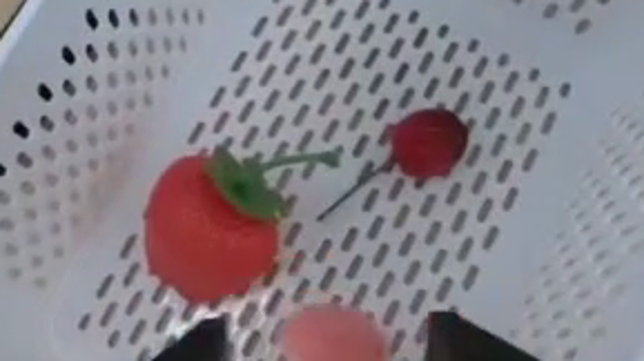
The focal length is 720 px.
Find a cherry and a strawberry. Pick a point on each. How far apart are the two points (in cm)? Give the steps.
Cherry: at (431, 143), depth ≈ 22.3 cm
Strawberry: at (212, 230), depth ≈ 19.9 cm
Offset in the image plane ≈ 7.1 cm
Depth offset = 22.3 - 19.9 = 2.4 cm
Straight-line distance = sqrt(offset in the image plane^2 + depth offset^2) = sqrt(7.1^2 + 2.4^2) = 7.5 cm
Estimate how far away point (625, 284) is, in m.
0.163
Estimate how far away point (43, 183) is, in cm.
19.4
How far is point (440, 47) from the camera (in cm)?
24.1
